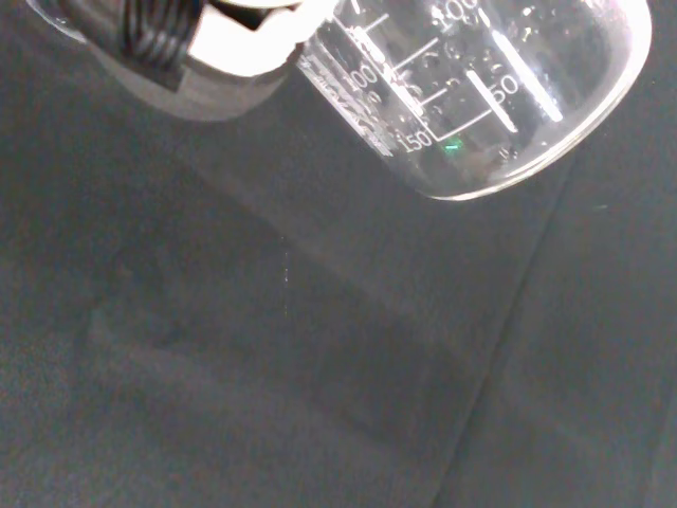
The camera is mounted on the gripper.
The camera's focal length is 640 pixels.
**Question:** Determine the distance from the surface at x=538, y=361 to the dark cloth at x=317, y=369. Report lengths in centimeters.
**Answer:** 17.4 centimetres

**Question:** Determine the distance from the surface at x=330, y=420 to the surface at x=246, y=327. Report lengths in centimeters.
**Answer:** 7.0 centimetres

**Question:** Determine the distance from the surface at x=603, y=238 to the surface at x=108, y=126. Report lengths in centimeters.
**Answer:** 34.4 centimetres

